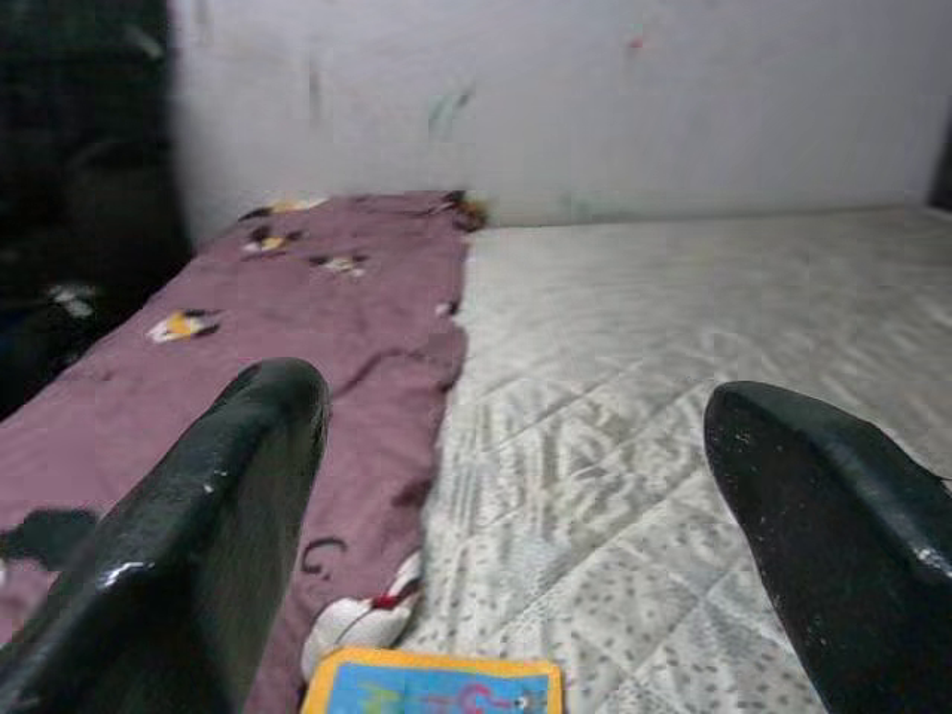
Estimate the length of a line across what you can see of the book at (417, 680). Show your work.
Actual size: about 18.7 cm
Edge pixels: (311, 680), (563, 680)
Size in pixels = 563 - 311 = 252 px
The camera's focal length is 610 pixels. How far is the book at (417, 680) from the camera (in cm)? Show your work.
Depth = focal length * actual size / size in pixels = 610 * 18.7 / 252 = 45.3 cm
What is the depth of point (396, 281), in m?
1.13
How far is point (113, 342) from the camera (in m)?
1.00
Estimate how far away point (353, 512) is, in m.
0.59
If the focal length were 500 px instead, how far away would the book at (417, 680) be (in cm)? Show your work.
Depth = focal length * actual size / size in pixels = 500 * 18.7 / 252 = 37.1 cm
